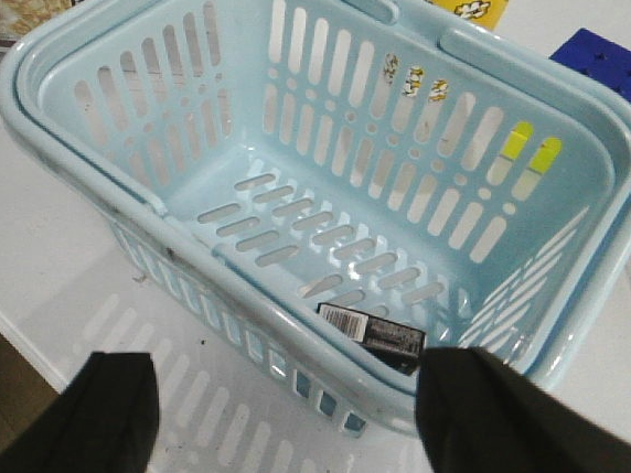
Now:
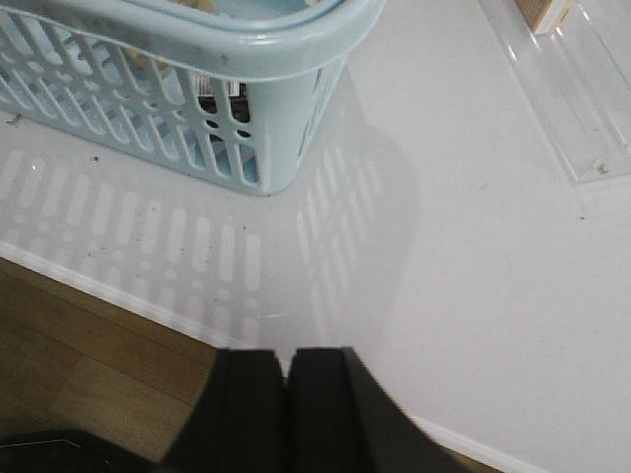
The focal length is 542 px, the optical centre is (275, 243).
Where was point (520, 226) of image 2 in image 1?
out of view
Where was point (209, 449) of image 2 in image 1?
on the gripper
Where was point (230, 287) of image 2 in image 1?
out of view
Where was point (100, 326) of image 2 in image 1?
hidden
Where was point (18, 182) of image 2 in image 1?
[124, 343]
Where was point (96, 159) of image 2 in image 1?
[203, 342]
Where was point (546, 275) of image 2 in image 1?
out of view
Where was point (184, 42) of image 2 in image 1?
[342, 381]
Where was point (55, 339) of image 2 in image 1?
hidden
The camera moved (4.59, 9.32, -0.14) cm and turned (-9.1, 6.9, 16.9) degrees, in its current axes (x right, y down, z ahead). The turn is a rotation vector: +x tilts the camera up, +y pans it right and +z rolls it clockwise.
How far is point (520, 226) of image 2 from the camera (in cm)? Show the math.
Same point in image 1: out of view, so can't triangulate
Estimated depth ≈ 38.8 cm
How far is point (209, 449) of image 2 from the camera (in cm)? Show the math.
Same point in image 1: it moves with the camera, so can't triangulate
Estimated depth ≈ 7.9 cm
